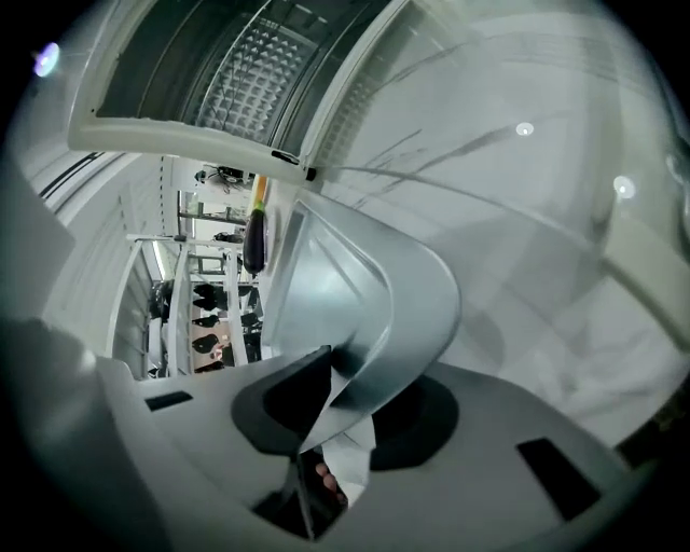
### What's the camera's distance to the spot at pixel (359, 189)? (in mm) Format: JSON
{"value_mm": 128}

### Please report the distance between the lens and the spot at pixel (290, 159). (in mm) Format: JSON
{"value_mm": 141}

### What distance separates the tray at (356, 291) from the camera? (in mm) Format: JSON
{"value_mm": 126}

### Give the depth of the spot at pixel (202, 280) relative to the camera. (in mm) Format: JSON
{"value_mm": 1442}

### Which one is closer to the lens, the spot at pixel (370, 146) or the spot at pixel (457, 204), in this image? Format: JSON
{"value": "spot at pixel (457, 204)"}

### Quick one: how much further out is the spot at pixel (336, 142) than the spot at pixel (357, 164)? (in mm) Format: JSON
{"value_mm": 24}

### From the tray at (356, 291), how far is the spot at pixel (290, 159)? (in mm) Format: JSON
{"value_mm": 145}

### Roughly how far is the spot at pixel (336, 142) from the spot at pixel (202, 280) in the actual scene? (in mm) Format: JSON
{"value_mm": 2071}

